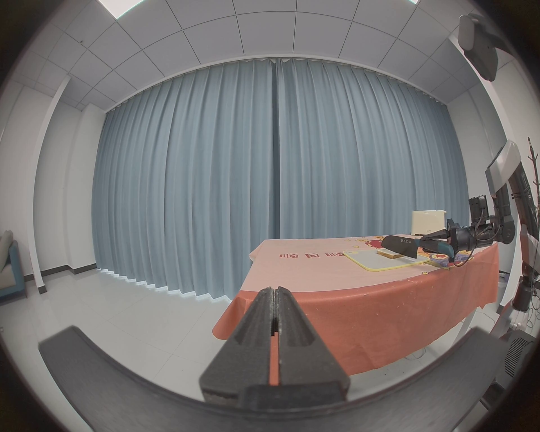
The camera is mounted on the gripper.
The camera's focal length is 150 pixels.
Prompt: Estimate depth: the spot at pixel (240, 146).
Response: 4.3 feet.

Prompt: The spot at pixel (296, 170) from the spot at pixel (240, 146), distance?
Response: 1.9 feet.

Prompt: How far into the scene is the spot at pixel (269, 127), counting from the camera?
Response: 4.2 feet.

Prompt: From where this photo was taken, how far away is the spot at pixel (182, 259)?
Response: 4.5 feet.

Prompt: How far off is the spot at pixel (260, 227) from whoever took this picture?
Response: 4.3 feet.

